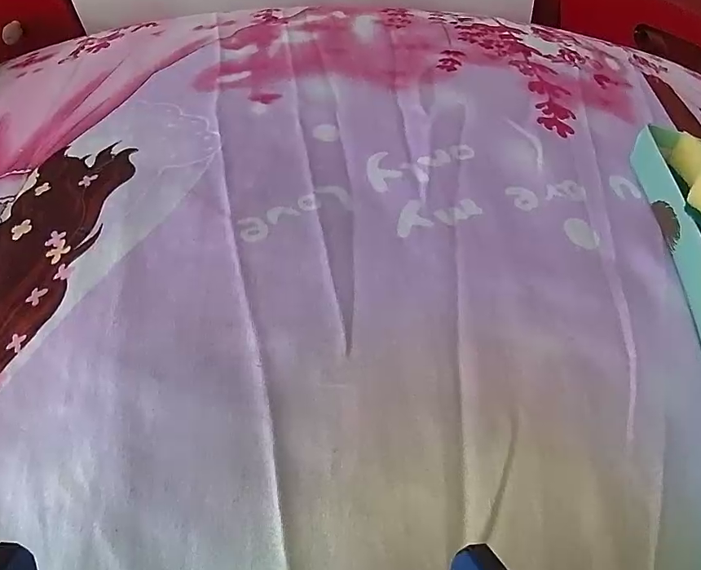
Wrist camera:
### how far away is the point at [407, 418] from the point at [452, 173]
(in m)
0.129 metres

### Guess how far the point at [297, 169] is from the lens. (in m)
0.237 metres

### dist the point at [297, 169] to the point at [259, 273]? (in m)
0.066 metres

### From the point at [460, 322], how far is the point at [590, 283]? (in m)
0.068 metres

